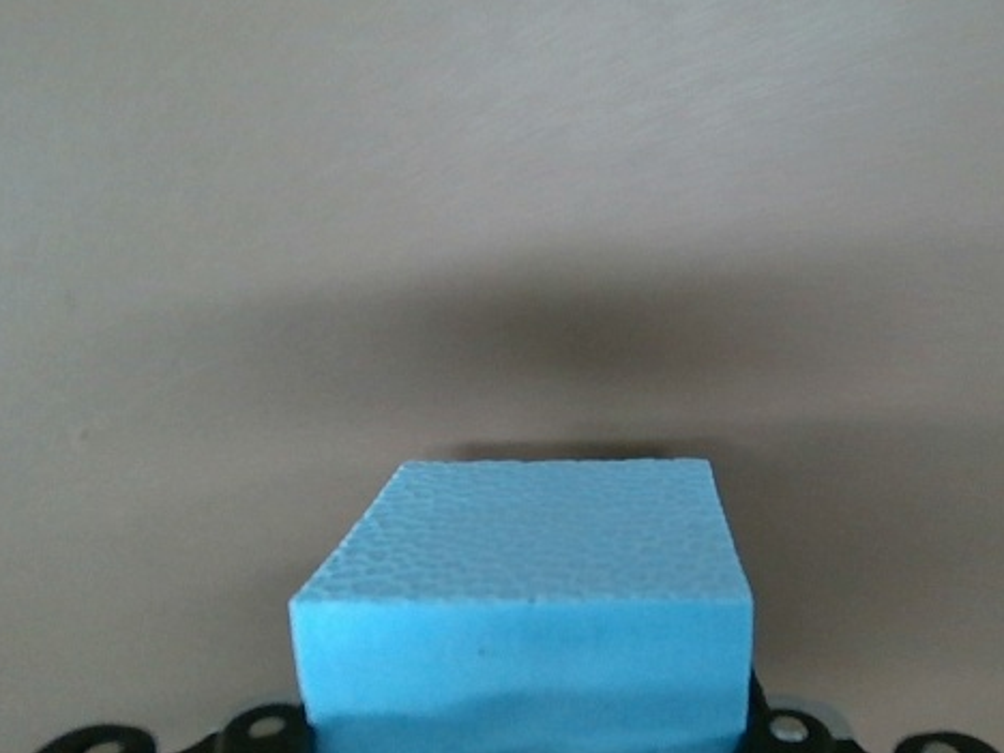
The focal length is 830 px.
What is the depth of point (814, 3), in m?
0.163
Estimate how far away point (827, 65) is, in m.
0.166
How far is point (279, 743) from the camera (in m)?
0.110
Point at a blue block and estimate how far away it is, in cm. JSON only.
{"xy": [522, 640], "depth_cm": 10.8}
